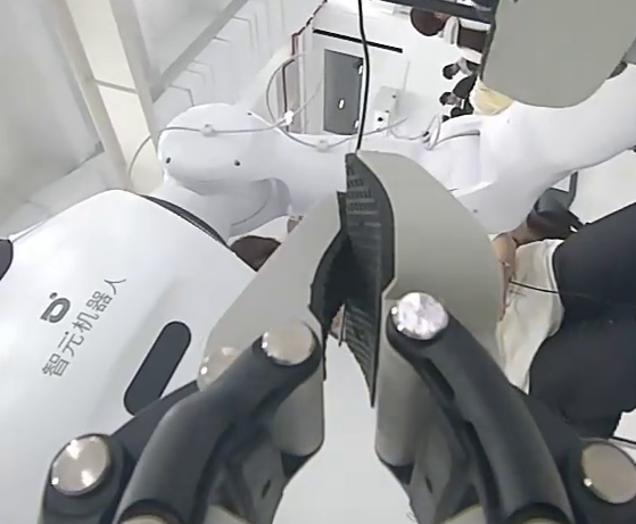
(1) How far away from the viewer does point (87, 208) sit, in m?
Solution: 0.461 meters.
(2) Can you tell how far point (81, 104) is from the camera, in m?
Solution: 3.413 meters.
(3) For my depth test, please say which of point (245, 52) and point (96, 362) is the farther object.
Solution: Point (245, 52).
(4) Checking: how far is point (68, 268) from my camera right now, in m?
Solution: 0.415 meters.
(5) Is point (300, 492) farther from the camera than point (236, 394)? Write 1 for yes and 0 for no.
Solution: 1
